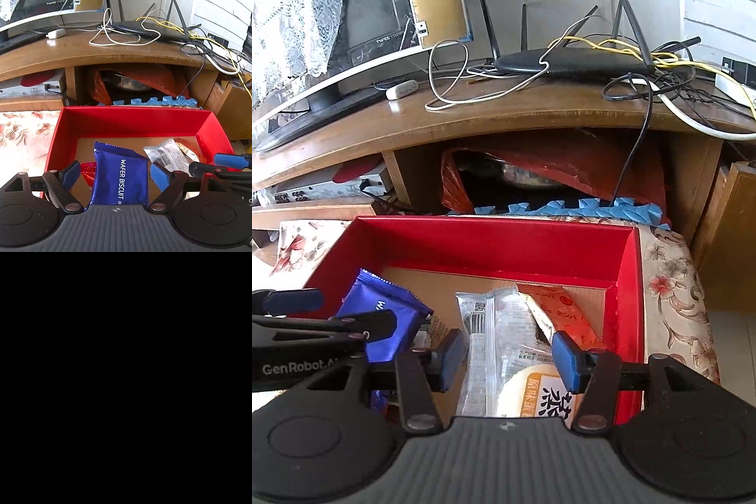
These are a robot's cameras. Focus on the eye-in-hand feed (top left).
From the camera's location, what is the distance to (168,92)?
0.390 metres

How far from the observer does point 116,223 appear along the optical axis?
0.047 meters

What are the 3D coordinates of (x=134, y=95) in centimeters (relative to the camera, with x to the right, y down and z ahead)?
(2.4, -8.7, 40.5)

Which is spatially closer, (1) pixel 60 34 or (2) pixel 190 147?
(2) pixel 190 147

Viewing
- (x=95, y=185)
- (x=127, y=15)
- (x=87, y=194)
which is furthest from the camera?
(x=127, y=15)

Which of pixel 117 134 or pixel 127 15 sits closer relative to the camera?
pixel 117 134

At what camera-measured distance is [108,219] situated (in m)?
0.049

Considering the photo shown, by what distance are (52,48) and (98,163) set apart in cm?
27.7

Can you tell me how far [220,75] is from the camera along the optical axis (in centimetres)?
38.2

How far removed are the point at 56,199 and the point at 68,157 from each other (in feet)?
0.549

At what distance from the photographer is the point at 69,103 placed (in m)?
0.289

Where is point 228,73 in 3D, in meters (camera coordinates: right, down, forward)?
(0.276, -0.141, 0.298)

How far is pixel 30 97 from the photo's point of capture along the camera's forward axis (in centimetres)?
26.2

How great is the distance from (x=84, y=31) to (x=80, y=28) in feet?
0.196

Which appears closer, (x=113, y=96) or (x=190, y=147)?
(x=190, y=147)

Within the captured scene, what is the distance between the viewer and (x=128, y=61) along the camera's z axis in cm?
25.8

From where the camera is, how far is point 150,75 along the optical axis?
378 millimetres

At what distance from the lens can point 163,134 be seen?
0.284 metres

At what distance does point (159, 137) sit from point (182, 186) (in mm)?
208

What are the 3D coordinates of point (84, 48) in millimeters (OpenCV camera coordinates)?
(-84, -164, 264)

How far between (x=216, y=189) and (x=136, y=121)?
192 mm

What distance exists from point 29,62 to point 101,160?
0.750 ft

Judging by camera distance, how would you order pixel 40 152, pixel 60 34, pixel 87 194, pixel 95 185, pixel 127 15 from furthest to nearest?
pixel 127 15 > pixel 60 34 > pixel 40 152 > pixel 87 194 > pixel 95 185
